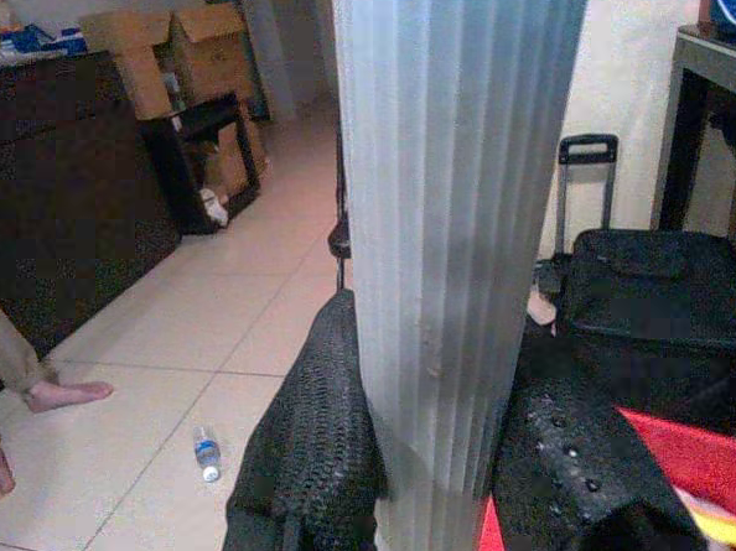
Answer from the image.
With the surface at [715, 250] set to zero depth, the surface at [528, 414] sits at -99.2 cm.
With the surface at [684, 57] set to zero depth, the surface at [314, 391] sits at -98.8 cm.
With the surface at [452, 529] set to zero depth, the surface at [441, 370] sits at -2.1 cm.
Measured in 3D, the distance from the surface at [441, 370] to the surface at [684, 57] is 129.8 cm.
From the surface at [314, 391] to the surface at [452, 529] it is 3.4 cm.
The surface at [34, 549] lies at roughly 97.9 cm from the camera.
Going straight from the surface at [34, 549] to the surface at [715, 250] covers 152.4 cm.
